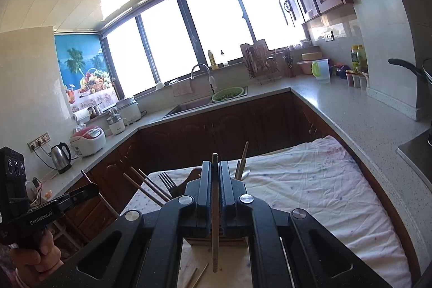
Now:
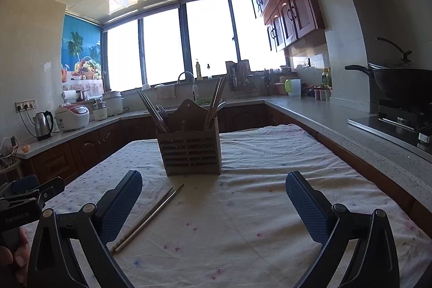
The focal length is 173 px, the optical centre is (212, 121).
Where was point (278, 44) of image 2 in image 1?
[295, 19]
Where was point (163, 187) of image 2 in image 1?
[187, 265]
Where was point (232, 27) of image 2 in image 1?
[240, 4]
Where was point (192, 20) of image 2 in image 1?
[193, 5]
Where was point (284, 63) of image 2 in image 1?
[304, 37]
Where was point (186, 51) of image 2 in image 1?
[194, 40]
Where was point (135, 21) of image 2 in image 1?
[132, 19]
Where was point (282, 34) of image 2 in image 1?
[298, 7]
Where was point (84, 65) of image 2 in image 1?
[91, 78]
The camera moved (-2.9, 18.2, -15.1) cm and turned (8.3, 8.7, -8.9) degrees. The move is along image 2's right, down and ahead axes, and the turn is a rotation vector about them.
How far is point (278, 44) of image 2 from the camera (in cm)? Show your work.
Same point in image 1: (295, 19)
Lens distortion: too large to triangulate
Depth ≈ 155.0 cm
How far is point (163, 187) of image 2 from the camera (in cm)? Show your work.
Same point in image 1: (187, 265)
Lens distortion: too large to triangulate
Depth ≈ 36.4 cm
